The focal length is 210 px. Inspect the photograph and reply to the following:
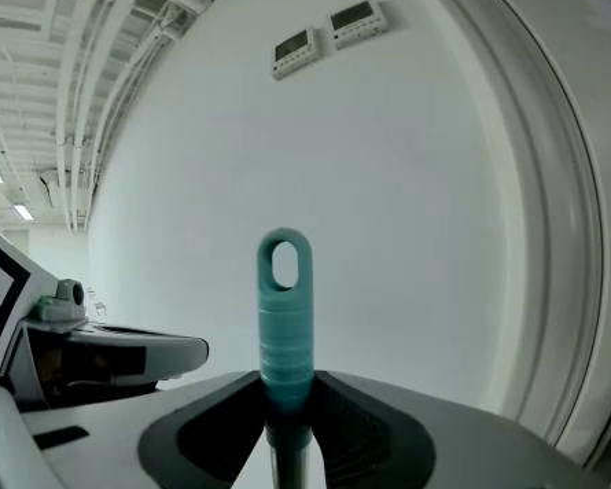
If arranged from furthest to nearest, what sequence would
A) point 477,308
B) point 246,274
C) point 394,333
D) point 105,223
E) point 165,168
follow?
point 105,223, point 165,168, point 246,274, point 394,333, point 477,308

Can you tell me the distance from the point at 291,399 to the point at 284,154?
309mm

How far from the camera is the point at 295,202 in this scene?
0.292 meters

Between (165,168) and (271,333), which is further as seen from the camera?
(165,168)

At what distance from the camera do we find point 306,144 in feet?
0.936

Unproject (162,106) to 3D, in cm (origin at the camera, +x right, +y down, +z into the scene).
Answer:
(-56.5, -57.5, 65.8)

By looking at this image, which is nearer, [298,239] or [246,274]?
[298,239]

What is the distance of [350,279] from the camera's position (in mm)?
243

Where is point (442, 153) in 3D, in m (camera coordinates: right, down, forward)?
(0.145, -0.099, 0.192)

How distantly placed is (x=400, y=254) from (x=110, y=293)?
1.831 metres

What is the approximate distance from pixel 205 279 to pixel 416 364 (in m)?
0.410

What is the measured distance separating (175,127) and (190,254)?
44.2cm

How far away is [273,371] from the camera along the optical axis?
8.6cm

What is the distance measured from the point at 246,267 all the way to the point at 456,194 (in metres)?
0.311

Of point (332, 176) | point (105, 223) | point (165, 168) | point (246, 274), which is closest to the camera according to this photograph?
point (332, 176)

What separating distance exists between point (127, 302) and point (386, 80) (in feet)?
4.305

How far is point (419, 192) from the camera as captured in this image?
0.676 ft

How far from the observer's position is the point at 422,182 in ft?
0.669

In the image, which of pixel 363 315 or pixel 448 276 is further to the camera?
pixel 363 315

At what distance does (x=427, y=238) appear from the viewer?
0.200 metres

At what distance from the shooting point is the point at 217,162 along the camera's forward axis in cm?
40.5

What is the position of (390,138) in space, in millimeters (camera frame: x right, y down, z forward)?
(99, -125, 223)

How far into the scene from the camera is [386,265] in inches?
8.72
